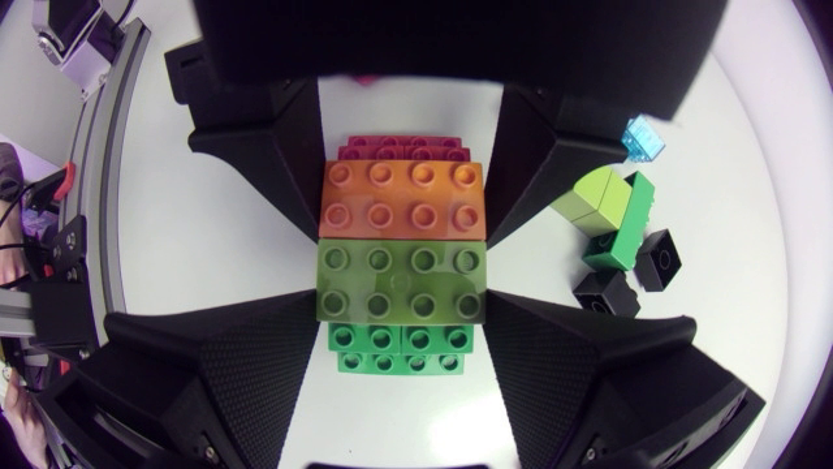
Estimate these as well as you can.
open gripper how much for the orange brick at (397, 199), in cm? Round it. Approx. 3cm.
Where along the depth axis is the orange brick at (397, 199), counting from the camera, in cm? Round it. Approx. 12cm.
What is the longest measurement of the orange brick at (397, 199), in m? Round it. Approx. 0.07m.
